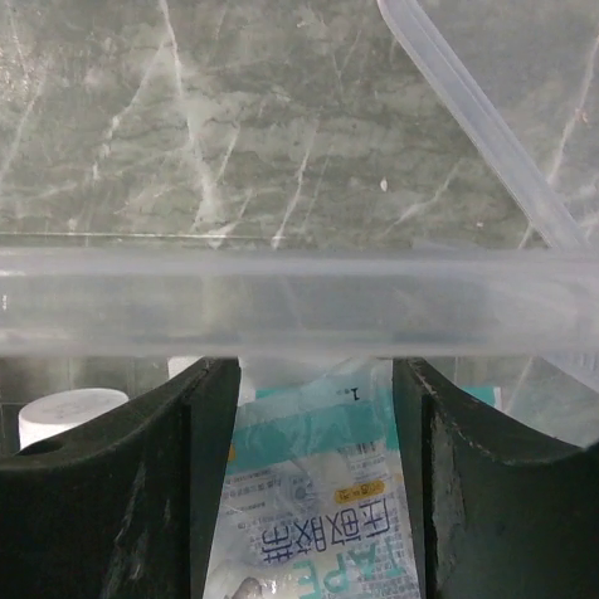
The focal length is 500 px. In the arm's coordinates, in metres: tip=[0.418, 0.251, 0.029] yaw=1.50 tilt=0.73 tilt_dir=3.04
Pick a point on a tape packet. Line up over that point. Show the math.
Tape packet: pixel (320, 503)
Spot straight below the gripper: (324, 348)
Gap right in the picture ≈ -0.001 m
Gap up in the picture ≈ -0.044 m
Picture right, in the arm's axes = (cos(yaw), sin(yaw)) = (cos(1.50), sin(1.50)) = (0.071, 0.997)
Picture up, in the arm's axes = (-sin(yaw), cos(yaw)) = (-0.997, 0.071)
Move = gap right × picture right + gap up × picture up = -0.001 × (0.071, 0.997) + (-0.044) × (-0.997, 0.071) = (0.044, -0.004) m
New position = tip + move = (0.418, 0.251) + (0.044, -0.004) = (0.462, 0.247) m
Length of the move = √(0.044² + (-0.004)²) = 0.044 m
Lined up before moving (within 0.02 m)? 0.044 ≥ 0.02, so no
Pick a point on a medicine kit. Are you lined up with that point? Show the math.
Medicine kit: pixel (301, 302)
Spot straight below the gripper: (324, 348)
Gap right in the picture ≈ -0.007 m
Gap up in the picture ≈ 0.015 m
Picture right, in the arm's axes = (cos(yaw), sin(yaw)) = (cos(1.50), sin(1.50)) = (0.071, 0.997)
Picture up, in the arm's axes = (-sin(yaw), cos(yaw)) = (-0.997, 0.071)
Move = gap right × picture right + gap up × picture up = -0.007 × (0.071, 0.997) + 0.015 × (-0.997, 0.071) = (-0.015, -0.006) m
New position = tip + move = (0.418, 0.251) + (-0.015, -0.006) = (0.403, 0.245) m
Length of the move = √((-0.015)² + (-0.006)²) = 0.016 m
Lined up (within 0.02 m)? 0.016 < 0.02, so yes
